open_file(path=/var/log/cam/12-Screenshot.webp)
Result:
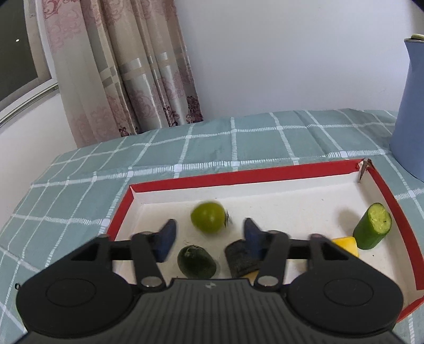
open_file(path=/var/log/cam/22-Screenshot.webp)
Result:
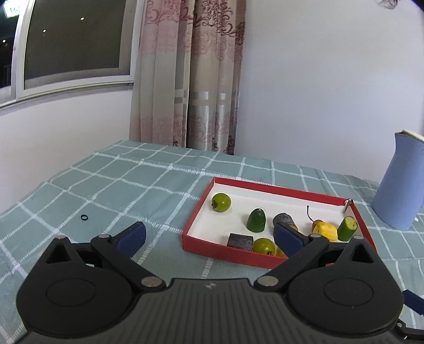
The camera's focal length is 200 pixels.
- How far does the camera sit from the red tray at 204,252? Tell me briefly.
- About 0.265 m.
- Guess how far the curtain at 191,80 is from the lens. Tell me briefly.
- About 0.842 m from the camera.
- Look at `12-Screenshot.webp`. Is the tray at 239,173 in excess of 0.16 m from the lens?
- yep
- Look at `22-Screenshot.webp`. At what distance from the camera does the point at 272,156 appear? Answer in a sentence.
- It's 1.280 m away.
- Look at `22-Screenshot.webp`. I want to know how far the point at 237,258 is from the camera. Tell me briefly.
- Depth: 0.252 m.
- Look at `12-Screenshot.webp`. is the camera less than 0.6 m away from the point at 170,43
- nope
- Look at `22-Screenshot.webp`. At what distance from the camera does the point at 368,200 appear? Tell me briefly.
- Roughly 0.427 m.
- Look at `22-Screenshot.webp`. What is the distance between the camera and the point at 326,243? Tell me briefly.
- Depth: 0.079 m.
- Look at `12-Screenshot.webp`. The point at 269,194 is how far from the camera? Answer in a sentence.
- It's roughly 0.232 m from the lens.
